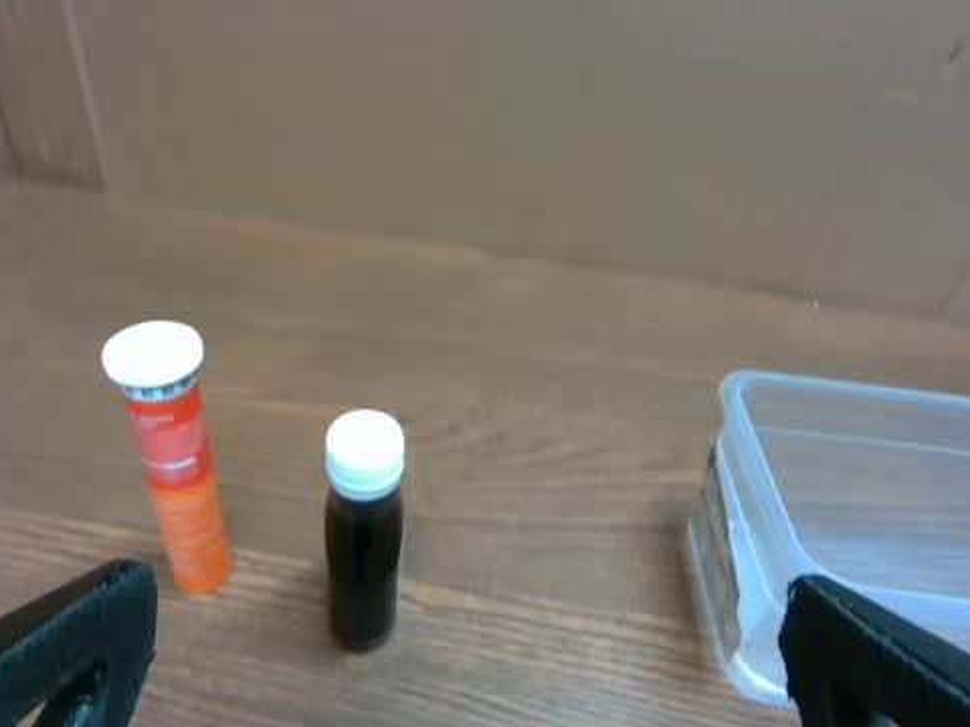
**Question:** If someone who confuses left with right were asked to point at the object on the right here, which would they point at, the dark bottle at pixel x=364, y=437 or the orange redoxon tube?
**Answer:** The orange redoxon tube.

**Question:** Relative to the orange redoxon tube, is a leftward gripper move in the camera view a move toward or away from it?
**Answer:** Toward.

